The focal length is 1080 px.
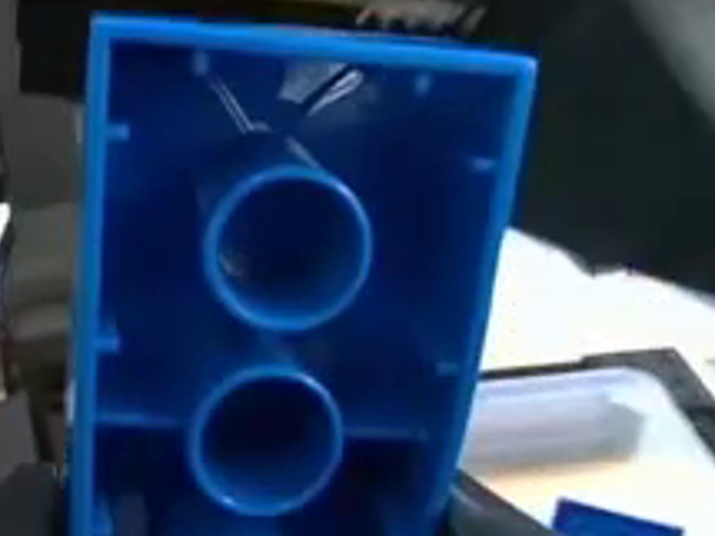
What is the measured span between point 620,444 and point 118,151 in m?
0.61

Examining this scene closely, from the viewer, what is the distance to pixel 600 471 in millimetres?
660

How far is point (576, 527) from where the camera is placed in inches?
23.54

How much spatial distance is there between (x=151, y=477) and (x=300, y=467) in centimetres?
1.3

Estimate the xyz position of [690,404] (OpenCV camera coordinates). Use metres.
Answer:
(0.197, 0.085, 0.718)

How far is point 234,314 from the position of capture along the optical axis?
82 millimetres

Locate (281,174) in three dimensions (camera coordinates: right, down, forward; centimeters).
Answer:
(-0.6, -0.7, 8.1)

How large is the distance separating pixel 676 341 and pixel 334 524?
2.333 ft

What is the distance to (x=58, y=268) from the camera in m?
0.53

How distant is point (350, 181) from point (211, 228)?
1.4 cm

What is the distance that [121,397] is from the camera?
87 millimetres

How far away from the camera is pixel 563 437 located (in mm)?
654

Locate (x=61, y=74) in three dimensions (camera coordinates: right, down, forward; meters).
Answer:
(-0.040, -0.027, 0.144)

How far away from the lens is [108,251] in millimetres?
87

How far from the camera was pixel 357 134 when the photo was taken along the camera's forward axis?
0.09 metres

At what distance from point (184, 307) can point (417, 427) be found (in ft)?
0.07

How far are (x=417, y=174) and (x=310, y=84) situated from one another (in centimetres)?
1.1

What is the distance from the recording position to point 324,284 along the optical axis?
0.284 feet
